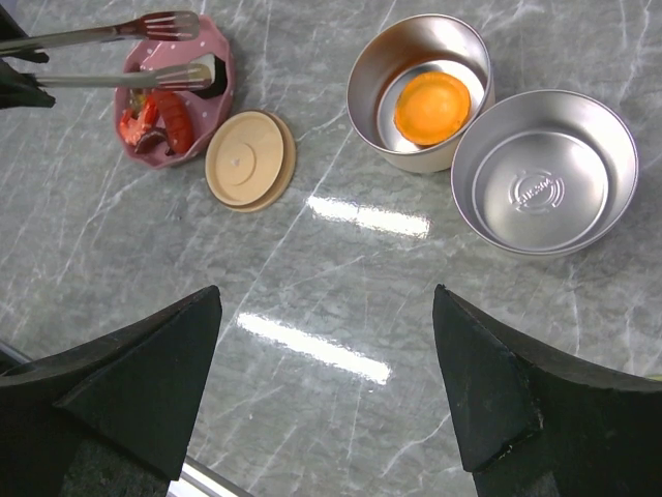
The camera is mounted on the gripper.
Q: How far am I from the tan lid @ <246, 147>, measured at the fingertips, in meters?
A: approximately 0.339 meters
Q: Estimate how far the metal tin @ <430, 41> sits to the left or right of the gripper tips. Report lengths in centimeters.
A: right 8.2 centimeters
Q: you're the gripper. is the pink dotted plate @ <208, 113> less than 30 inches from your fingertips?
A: yes
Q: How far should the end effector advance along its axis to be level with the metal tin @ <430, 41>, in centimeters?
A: approximately 27.5 centimeters
